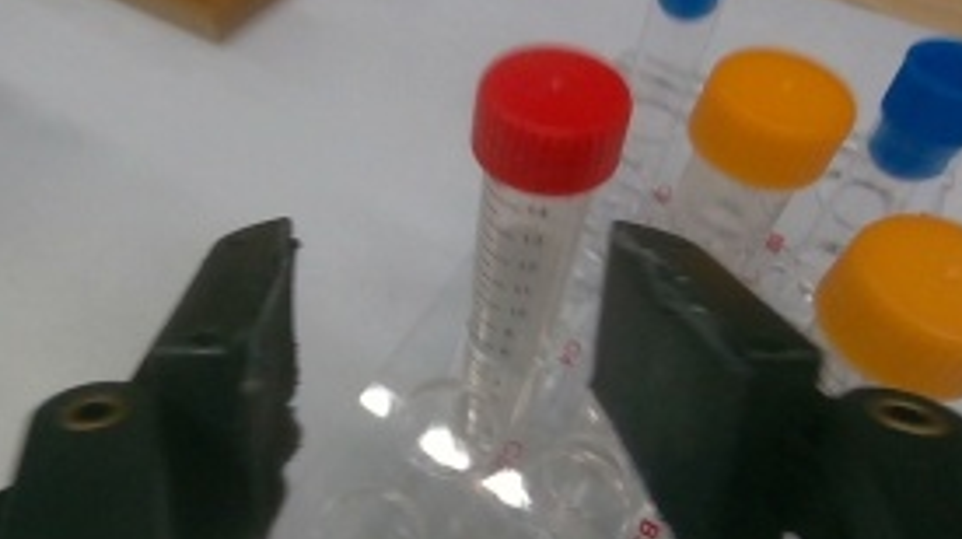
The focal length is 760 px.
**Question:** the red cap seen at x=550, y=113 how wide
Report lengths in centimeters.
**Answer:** 1.9 cm.

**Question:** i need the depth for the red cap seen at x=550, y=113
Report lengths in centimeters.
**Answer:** 9.7 cm.

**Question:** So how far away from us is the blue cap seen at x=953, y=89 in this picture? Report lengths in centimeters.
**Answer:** 11.5 cm.

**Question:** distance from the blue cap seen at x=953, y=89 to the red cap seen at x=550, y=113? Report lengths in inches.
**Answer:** 2.7 in.

